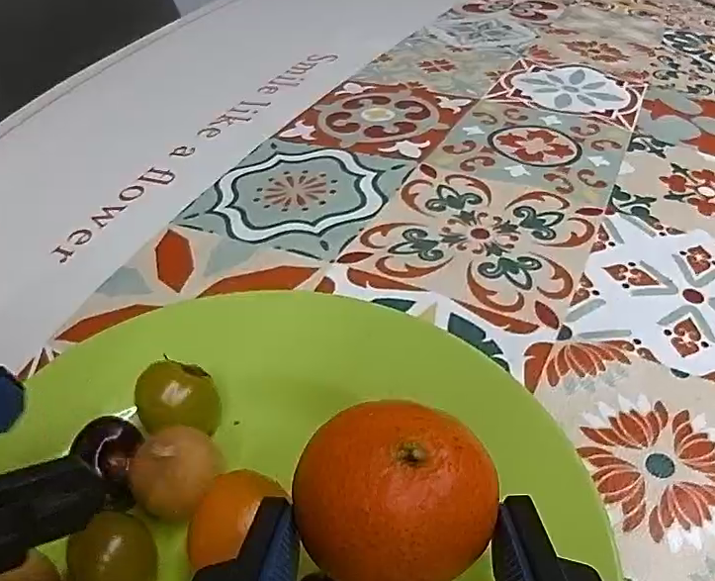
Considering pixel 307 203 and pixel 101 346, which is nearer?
pixel 101 346

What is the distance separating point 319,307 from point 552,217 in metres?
0.13

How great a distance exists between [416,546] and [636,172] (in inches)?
10.85

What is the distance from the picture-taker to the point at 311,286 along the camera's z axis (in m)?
0.26

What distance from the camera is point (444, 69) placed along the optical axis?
0.43 metres

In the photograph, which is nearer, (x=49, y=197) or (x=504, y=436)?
(x=504, y=436)

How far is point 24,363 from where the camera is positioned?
0.799ft

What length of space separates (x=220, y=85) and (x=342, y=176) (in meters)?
0.19

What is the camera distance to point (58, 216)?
1.091 ft

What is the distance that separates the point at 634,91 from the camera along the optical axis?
0.38 metres

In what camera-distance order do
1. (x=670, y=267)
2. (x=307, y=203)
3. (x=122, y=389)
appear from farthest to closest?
(x=307, y=203) → (x=670, y=267) → (x=122, y=389)

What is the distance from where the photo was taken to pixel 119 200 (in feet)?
1.10

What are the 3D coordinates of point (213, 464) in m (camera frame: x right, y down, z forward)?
(-0.042, 0.050, 0.168)

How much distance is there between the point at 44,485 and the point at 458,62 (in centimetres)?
41.0

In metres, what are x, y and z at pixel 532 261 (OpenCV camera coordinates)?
(0.075, -0.013, 0.257)

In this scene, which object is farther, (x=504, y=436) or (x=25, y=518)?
(x=504, y=436)

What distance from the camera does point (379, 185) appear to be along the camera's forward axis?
1.025 ft

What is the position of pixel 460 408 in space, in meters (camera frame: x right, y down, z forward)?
(0.031, 0.036, 0.183)

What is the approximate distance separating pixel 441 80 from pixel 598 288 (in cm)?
22.8

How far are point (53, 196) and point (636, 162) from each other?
0.35m

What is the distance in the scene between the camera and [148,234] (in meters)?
0.30

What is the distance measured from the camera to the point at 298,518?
0.367 feet

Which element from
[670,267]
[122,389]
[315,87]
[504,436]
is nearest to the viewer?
[504,436]
